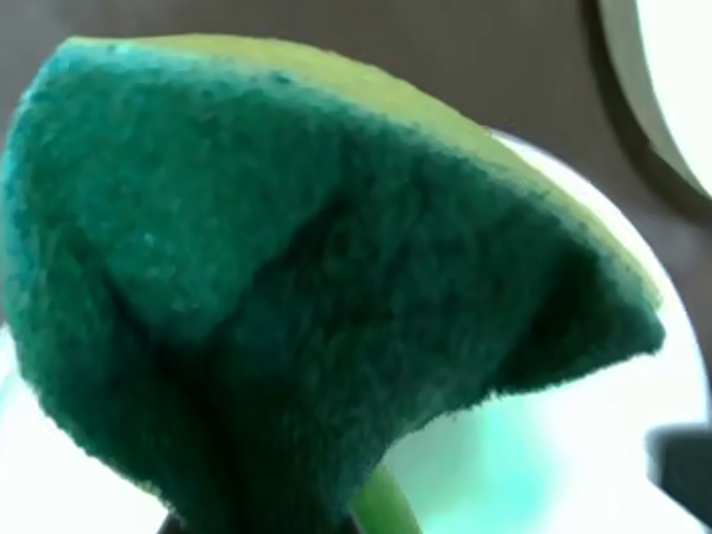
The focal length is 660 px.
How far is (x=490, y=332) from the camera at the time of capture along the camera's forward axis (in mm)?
68

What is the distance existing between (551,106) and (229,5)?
84mm

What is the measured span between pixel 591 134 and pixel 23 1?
136mm

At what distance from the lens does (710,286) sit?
20.6cm

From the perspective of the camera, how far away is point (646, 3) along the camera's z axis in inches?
6.44

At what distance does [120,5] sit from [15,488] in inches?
3.57

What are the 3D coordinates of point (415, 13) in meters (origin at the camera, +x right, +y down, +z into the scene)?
(0.012, -0.055, 0.144)

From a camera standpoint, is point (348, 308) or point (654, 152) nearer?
point (348, 308)

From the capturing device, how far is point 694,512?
16.9 centimetres

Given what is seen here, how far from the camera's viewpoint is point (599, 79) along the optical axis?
6.88 inches

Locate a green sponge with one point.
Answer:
[286,296]

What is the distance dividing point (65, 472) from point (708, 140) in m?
0.178

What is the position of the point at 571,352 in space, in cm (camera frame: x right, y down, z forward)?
(2.1, 0.9, 6.9)

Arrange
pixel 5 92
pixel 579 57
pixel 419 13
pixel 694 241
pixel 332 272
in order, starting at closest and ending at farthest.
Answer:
1. pixel 332 272
2. pixel 5 92
3. pixel 419 13
4. pixel 579 57
5. pixel 694 241

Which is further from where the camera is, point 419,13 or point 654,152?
point 654,152

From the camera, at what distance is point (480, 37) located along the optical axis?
0.505 feet

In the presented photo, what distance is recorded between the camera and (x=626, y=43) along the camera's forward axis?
0.170m

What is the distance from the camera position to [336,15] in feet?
0.444
